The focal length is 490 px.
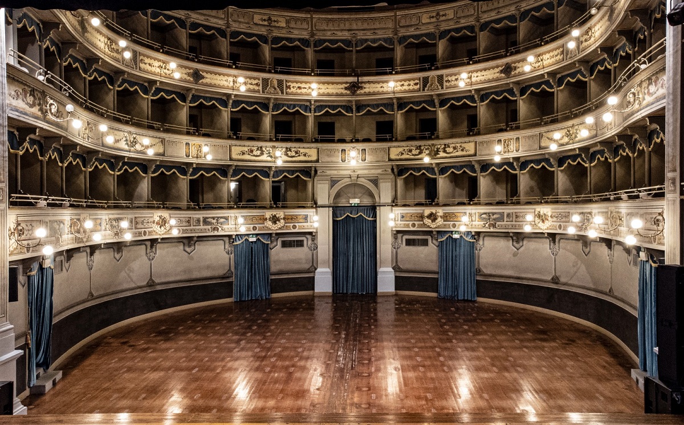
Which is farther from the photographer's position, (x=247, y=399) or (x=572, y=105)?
(x=572, y=105)

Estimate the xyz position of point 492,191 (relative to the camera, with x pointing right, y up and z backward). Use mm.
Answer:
(7303, 994, -23766)

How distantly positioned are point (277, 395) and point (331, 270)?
13.3 metres

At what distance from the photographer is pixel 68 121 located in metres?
14.1

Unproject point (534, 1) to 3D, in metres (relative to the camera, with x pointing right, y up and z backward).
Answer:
(8.47, 9.26, -21.55)

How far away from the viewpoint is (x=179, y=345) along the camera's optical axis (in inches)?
652

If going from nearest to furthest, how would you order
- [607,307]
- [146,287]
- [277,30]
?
[607,307]
[146,287]
[277,30]

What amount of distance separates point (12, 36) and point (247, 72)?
468 inches

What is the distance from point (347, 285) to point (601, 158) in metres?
13.3

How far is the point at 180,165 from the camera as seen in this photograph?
21938 mm

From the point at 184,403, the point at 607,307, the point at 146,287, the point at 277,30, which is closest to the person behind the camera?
the point at 184,403

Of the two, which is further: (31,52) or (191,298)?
(191,298)

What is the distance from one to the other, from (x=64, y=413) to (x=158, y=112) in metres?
14.9

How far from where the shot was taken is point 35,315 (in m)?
12.5

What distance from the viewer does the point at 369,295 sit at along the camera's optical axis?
2480cm

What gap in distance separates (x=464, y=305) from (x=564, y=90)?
33.8 feet

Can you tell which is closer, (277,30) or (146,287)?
(146,287)

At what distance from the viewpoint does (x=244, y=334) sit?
17859 millimetres

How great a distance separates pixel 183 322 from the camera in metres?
19.8

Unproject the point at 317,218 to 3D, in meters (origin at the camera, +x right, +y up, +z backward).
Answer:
(-1.25, -0.29, -24.78)

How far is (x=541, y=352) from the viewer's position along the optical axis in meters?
15.4

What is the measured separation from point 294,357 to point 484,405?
19.9 feet

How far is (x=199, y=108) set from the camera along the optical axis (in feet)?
78.6
